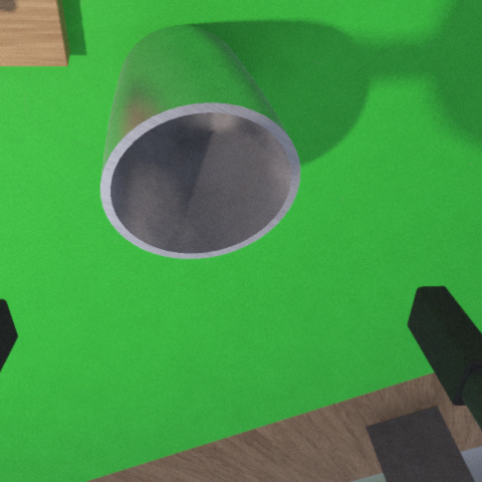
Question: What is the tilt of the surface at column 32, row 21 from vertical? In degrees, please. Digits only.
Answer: 90

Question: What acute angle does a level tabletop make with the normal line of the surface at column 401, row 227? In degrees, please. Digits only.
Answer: 90

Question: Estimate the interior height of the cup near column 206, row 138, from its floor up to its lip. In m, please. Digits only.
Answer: 0.077

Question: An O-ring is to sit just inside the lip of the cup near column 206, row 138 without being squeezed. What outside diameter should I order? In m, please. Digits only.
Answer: 0.069

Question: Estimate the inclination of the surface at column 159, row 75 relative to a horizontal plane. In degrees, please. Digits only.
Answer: 85

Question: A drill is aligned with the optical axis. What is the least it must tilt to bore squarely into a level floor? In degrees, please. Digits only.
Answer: 49

